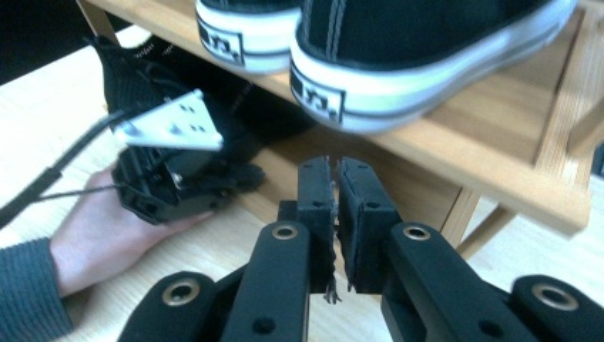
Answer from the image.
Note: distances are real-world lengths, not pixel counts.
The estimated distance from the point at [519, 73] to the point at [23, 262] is 345 mm.
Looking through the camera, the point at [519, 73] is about 173 mm away.
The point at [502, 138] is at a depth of 140 mm.
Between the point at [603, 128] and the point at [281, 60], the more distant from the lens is the point at [281, 60].
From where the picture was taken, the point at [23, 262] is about 219 mm away.
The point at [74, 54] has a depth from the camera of 499 mm.
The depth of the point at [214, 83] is 310 mm.
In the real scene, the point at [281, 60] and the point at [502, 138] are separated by 112 mm, point to point.
